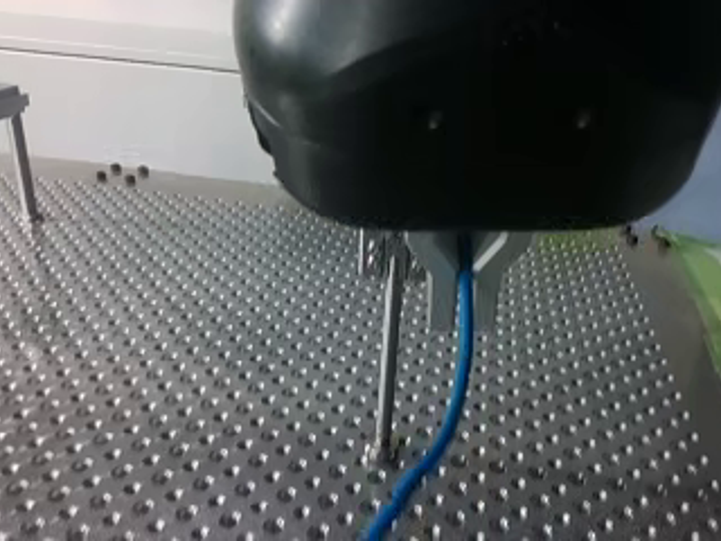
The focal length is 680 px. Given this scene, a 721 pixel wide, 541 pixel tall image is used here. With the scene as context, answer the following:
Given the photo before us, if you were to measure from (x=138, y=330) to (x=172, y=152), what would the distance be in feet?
2.726

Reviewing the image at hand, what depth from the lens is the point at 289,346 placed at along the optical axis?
0.444 m

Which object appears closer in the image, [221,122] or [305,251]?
[305,251]

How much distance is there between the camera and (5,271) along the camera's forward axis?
1.714 ft

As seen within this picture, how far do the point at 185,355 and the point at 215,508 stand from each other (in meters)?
0.134

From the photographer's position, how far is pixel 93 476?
33.2 cm

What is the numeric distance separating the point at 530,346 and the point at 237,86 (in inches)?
33.40

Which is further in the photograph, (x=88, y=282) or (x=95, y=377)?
(x=88, y=282)

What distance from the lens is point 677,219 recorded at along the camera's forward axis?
779mm

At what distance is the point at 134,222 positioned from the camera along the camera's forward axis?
62.0 centimetres

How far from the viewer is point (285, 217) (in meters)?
0.652

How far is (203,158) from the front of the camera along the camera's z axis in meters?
1.222

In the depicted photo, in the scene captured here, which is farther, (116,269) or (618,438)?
(116,269)

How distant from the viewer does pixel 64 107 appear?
1224 millimetres

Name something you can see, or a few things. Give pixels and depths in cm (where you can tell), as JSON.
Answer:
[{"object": "cable", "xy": [458, 391]}, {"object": "thin post", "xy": [388, 348], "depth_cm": 32.3}]

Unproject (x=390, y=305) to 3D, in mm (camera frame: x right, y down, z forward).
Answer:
(14, 16, 313)

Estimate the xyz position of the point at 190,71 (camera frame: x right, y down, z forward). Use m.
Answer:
(-0.278, -0.327, 1.163)

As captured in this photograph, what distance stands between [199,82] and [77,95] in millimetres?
217
